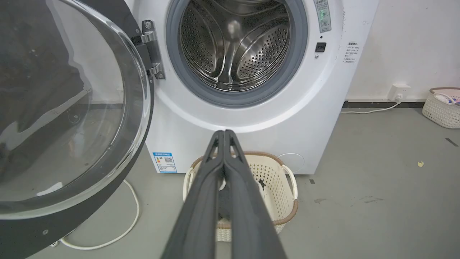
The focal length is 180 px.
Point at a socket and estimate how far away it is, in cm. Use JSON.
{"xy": [400, 88], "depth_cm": 97.9}
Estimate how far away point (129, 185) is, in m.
0.681
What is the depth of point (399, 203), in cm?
58.6
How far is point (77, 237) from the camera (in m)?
0.525
